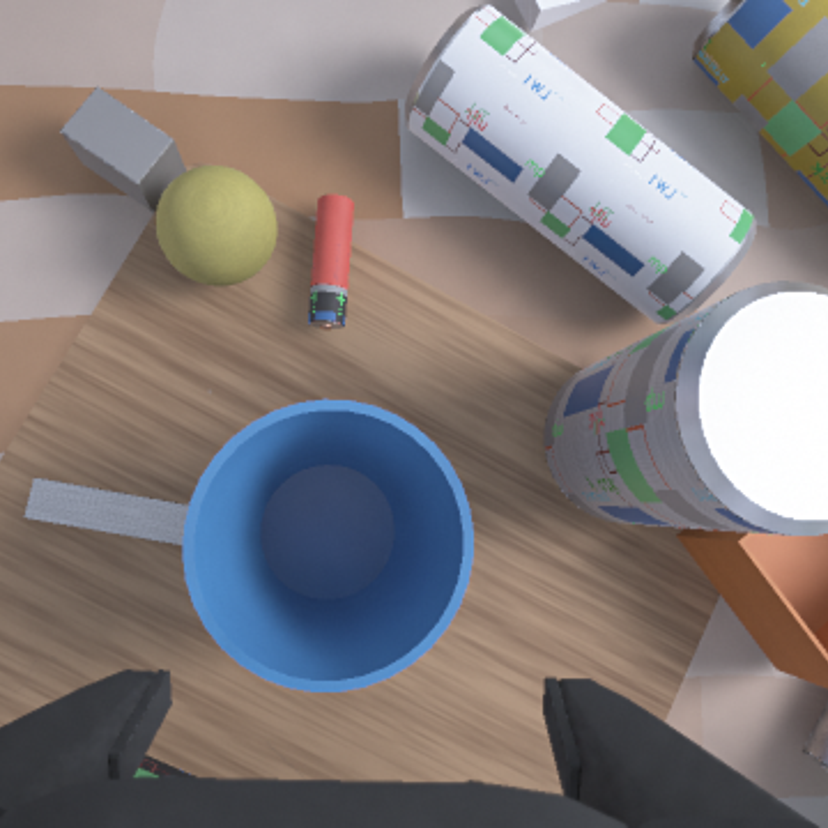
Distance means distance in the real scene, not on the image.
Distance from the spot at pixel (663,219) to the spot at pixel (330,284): 124 millimeters
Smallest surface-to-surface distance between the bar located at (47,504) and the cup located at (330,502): 16 millimeters
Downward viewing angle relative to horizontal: 80 degrees
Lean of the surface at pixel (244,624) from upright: 9 degrees
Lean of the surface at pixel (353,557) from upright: 90 degrees
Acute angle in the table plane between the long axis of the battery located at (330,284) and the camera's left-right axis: 86 degrees
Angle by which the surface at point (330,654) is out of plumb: 9 degrees
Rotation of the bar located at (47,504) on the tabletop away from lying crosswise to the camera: 11 degrees
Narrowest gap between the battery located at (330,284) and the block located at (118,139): 53 millimeters
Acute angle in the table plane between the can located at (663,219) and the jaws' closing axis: 36 degrees
